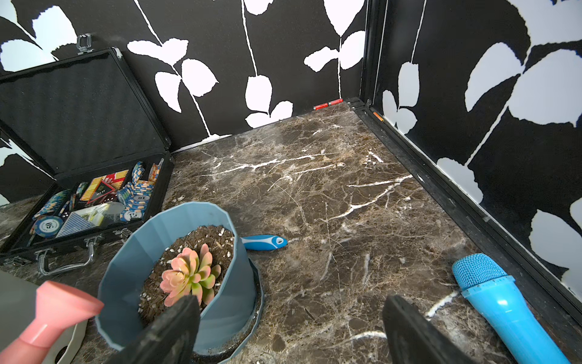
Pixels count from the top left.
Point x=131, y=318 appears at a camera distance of eight inches.
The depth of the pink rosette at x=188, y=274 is eight inches.
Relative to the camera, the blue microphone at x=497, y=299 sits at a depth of eight inches.
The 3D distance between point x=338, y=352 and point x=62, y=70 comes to twenty-five inches.
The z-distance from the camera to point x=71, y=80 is sixteen inches.
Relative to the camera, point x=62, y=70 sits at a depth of fifteen inches.
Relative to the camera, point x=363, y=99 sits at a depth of twenty-three inches.
